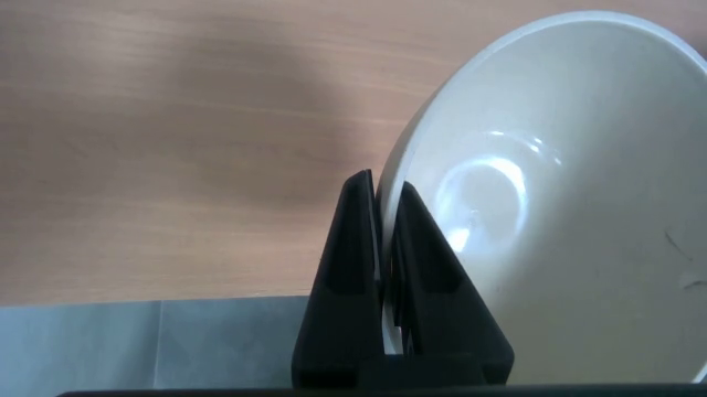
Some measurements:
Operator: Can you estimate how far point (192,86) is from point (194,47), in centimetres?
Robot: Approx. 3.7 centimetres
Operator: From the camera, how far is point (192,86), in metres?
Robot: Approx. 0.301 metres
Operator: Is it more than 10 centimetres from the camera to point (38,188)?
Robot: Yes
